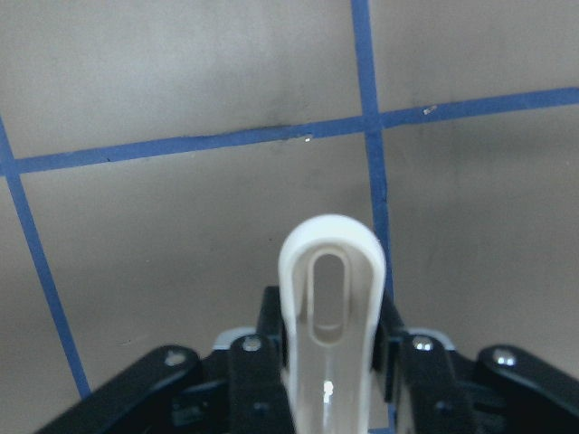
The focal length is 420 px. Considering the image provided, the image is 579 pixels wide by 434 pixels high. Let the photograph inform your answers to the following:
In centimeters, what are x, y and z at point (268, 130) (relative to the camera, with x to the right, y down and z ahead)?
(-1.6, -5.4, 26.4)

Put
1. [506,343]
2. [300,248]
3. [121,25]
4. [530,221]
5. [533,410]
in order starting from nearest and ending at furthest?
[533,410]
[300,248]
[121,25]
[530,221]
[506,343]

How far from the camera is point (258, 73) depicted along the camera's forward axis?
0.255 meters

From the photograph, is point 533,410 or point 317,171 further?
point 317,171

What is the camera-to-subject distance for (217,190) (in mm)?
275

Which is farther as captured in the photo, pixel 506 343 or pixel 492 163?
pixel 506 343

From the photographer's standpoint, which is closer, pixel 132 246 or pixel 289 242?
pixel 289 242

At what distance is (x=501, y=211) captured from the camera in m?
0.271

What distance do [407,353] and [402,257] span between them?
7.28 inches

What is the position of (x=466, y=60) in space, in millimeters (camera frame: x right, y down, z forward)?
(103, -92, 248)

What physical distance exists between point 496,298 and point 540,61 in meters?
0.154

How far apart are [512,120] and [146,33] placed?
229 millimetres

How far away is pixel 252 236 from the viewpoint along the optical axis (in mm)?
283

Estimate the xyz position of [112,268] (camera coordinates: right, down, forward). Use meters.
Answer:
(-0.127, 0.037, 0.294)

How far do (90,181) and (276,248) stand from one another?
0.431 feet

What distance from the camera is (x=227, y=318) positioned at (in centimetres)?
30.1

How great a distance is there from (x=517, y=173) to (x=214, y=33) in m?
0.206

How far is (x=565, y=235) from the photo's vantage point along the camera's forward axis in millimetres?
274

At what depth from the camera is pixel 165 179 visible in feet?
0.902

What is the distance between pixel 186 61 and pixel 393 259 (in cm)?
18.4

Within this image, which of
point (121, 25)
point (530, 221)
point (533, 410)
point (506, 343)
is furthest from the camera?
point (506, 343)

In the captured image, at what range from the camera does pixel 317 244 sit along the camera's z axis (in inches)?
5.26

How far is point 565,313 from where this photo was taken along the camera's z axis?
0.948ft
